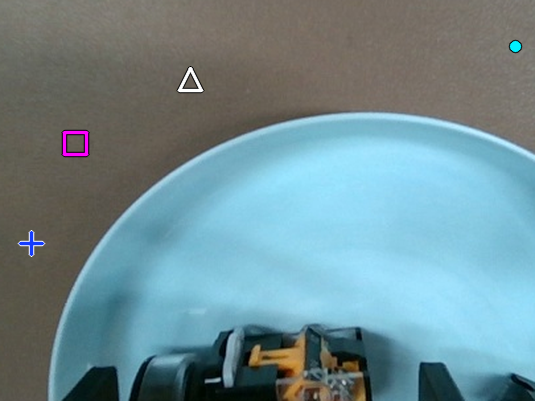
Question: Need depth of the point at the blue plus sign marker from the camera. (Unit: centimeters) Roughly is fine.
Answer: Looks like 17 cm.

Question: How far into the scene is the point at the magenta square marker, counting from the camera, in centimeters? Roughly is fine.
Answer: About 16 cm.

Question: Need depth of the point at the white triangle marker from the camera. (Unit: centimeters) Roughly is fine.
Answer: It's 15 cm away.

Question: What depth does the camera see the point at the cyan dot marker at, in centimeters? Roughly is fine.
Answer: The point at the cyan dot marker sits about 14 cm away.

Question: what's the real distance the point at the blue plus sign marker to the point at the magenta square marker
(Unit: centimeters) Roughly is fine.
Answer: ~4 cm

